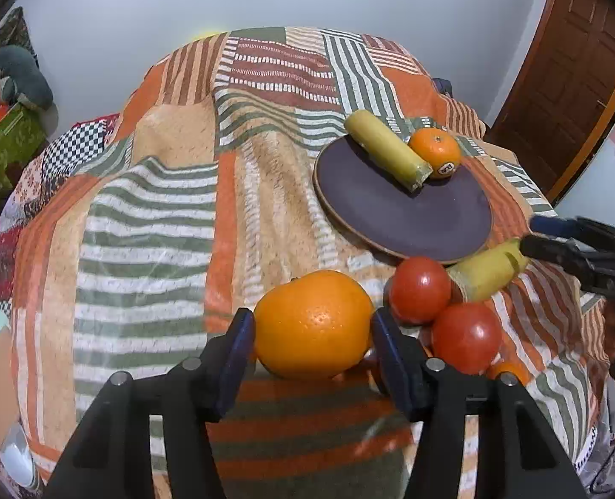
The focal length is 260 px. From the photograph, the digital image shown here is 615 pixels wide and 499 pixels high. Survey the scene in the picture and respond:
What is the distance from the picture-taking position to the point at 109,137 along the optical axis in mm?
475

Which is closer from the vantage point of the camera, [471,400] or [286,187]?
[471,400]

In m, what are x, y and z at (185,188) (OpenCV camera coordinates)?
(-0.122, -0.061, 0.236)

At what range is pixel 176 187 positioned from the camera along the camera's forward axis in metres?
0.234

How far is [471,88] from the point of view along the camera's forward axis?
137.4 cm

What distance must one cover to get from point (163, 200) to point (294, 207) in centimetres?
12.6

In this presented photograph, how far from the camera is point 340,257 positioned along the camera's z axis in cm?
20.2

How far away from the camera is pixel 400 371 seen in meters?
0.073

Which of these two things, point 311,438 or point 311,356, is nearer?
point 311,356

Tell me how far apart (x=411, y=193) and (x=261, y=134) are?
0.166m

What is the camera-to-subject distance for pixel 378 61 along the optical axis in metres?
0.438

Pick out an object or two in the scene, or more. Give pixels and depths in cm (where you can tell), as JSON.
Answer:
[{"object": "dark purple plate", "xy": [404, 211], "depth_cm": 23.6}, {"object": "brown wooden door", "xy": [570, 83]}, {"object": "stickered orange", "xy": [435, 151], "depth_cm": 23.6}, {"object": "large orange", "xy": [311, 325], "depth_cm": 10.1}]

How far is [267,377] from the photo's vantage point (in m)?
0.141

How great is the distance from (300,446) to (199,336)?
93 millimetres

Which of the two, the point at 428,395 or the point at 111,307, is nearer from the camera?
the point at 428,395

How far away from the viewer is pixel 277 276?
0.602 feet

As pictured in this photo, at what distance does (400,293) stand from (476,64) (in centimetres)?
200.0

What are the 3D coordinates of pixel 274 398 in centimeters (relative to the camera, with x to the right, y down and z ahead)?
(-1.9, 8.6, 13.3)
